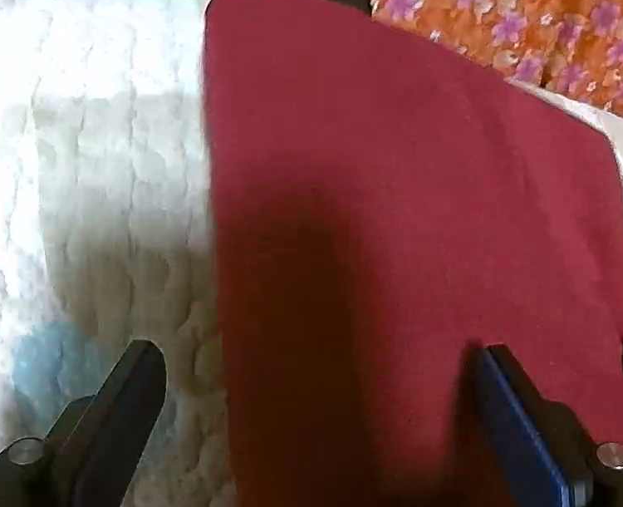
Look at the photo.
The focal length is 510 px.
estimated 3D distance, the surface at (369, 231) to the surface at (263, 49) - 8.1 cm.
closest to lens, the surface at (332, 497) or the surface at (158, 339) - The surface at (332, 497).
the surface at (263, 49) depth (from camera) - 17.7 cm.
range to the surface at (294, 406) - 12.9 cm.
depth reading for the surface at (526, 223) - 17.6 cm.
